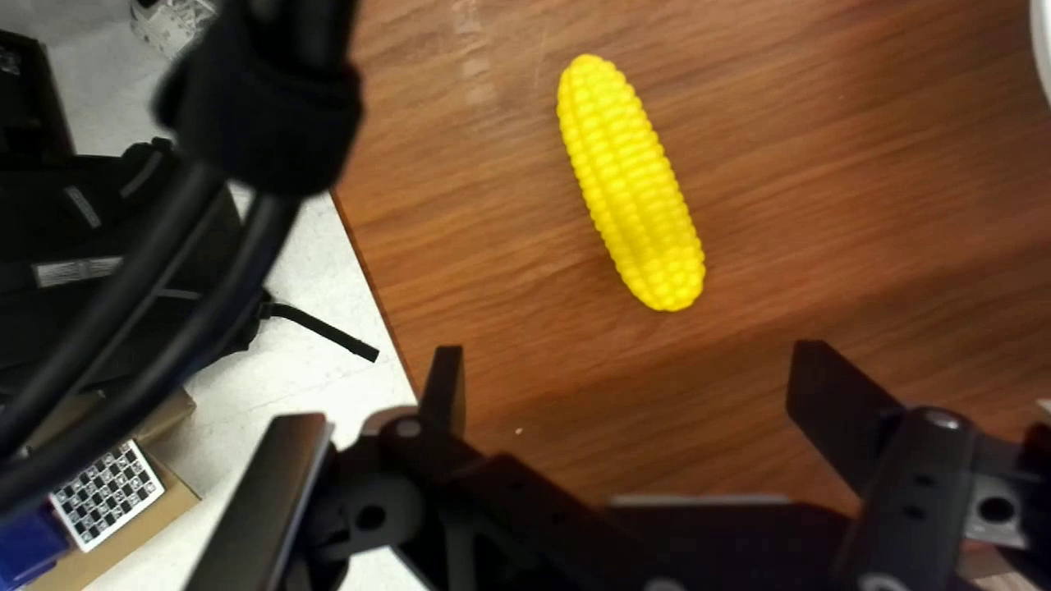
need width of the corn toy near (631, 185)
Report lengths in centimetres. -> 3.0cm
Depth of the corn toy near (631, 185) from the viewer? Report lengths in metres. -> 0.199m
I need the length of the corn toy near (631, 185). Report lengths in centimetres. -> 9.3cm
